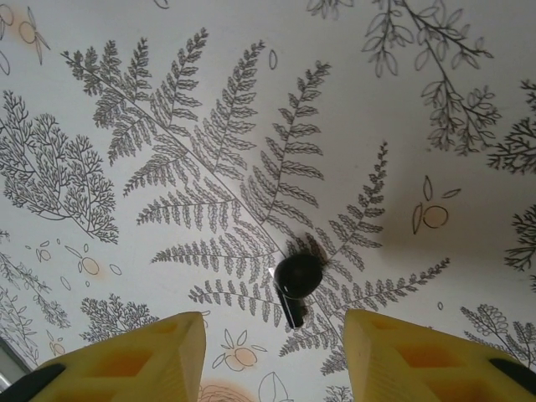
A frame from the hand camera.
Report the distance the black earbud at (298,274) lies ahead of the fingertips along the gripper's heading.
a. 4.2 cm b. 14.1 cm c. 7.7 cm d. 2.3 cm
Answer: d. 2.3 cm
